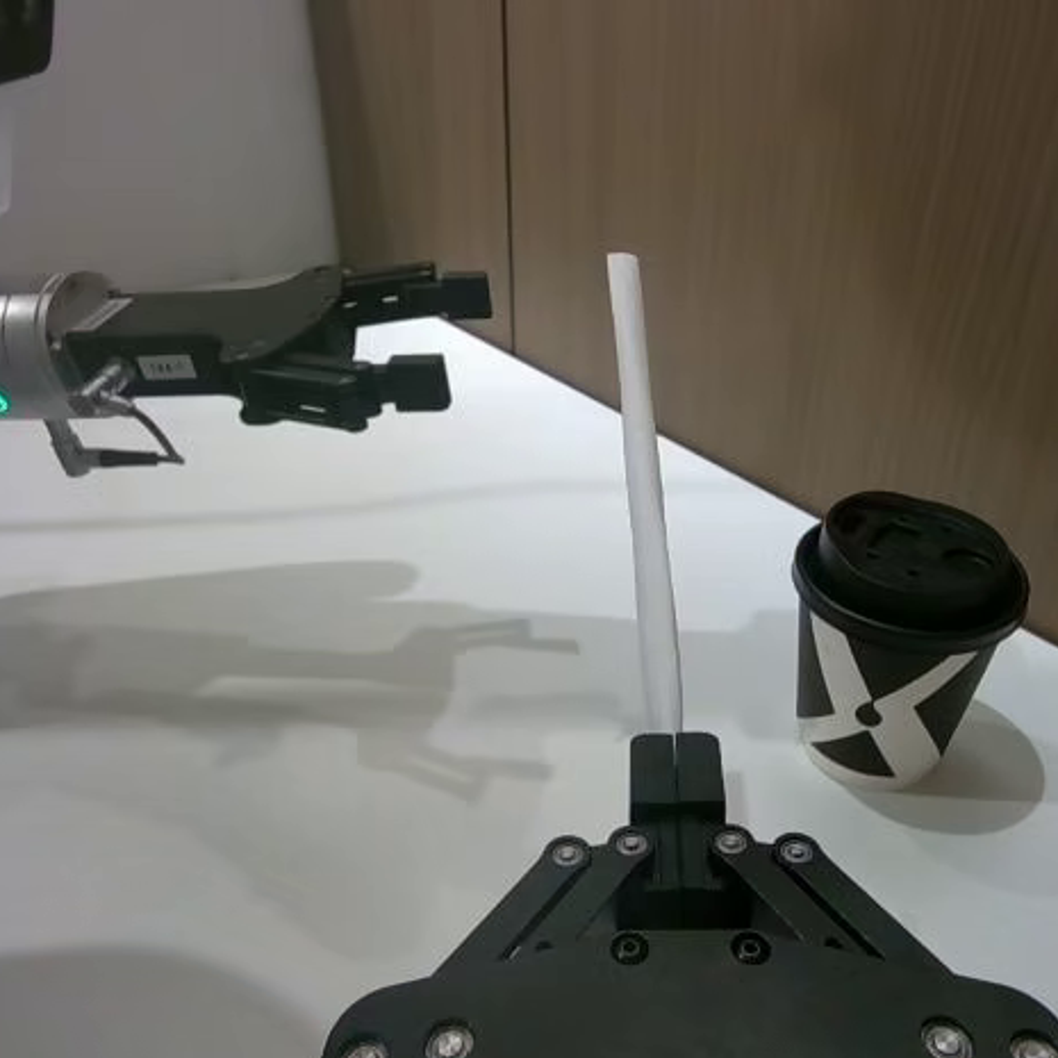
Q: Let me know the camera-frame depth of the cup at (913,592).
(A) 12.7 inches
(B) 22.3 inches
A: A
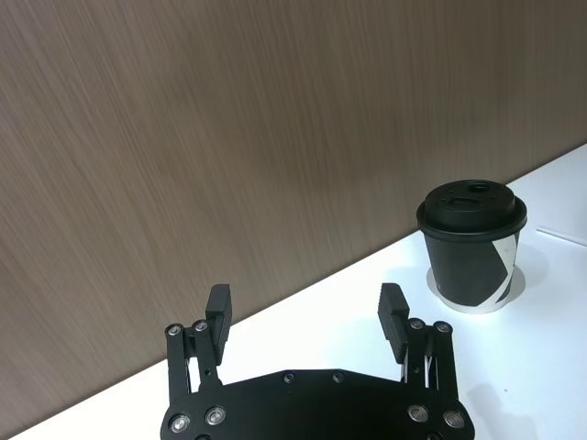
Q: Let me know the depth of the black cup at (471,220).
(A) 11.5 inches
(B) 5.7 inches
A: A
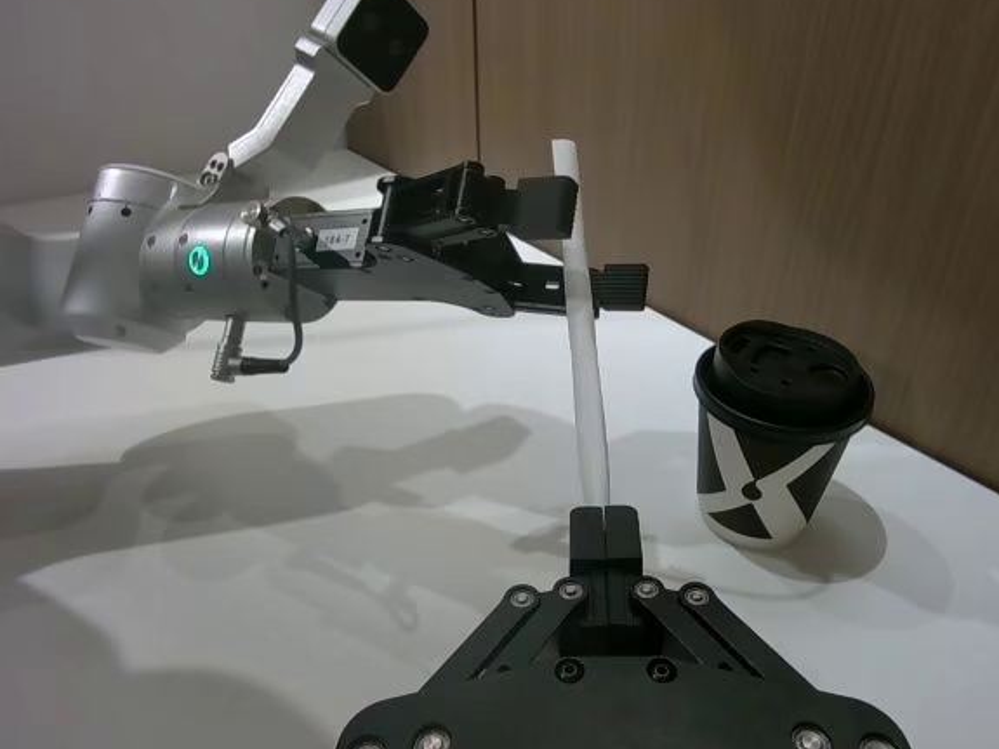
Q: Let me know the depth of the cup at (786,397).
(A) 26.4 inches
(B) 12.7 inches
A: B
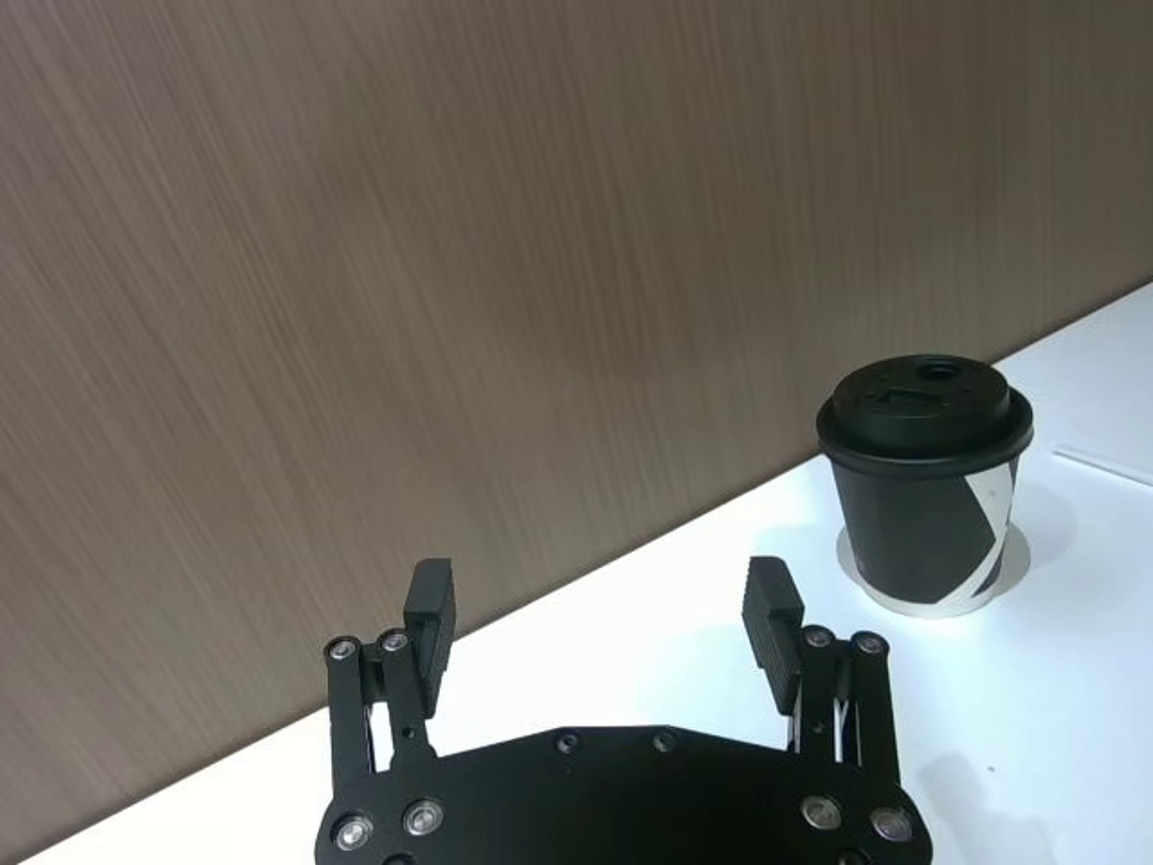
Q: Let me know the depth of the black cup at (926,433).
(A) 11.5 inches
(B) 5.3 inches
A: A
